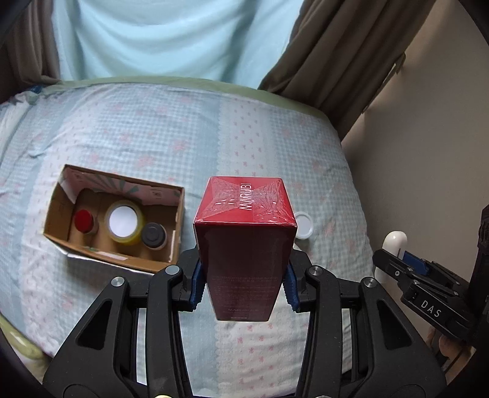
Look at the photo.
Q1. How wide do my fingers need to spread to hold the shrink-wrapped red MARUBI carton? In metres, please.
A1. 0.040

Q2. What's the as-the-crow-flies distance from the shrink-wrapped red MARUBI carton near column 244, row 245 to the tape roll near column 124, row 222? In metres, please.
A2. 0.366

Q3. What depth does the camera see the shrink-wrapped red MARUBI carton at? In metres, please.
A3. 0.074

